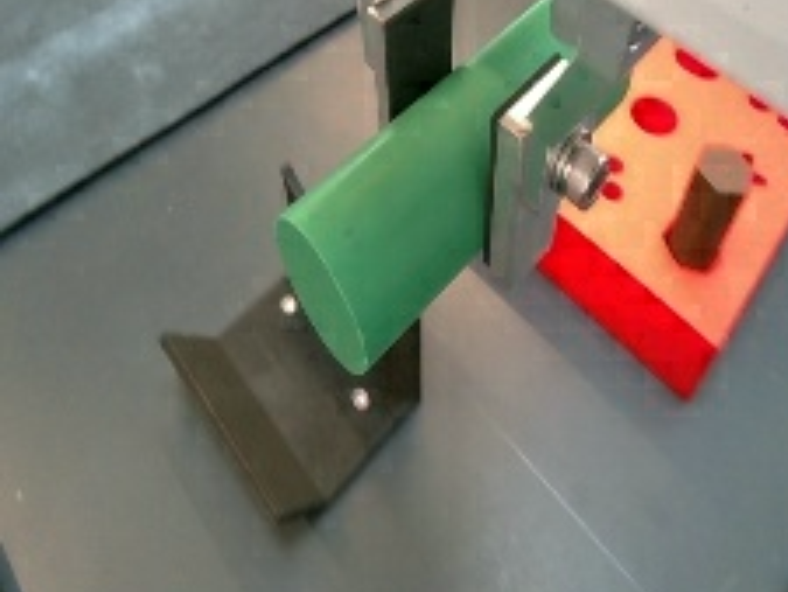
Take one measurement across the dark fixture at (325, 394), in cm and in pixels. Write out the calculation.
Actual span ≈ 11.7 cm
Edges: (264, 295), (366, 459)
Span in pixels = √((366 − 264)² + (459 − 295)²) = 193 px
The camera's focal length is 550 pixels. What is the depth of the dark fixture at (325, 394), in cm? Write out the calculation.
Distance = focal length × actual span / span in pixels = 550 × 11.7 / 193 = 33.3 cm
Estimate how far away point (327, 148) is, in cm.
45.6
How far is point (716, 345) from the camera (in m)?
0.317
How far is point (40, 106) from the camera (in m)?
0.411
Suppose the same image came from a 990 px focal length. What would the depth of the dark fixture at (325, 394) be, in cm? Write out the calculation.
Distance = focal length × actual span / span in pixels = 990 × 11.7 / 193 = 60.0 cm
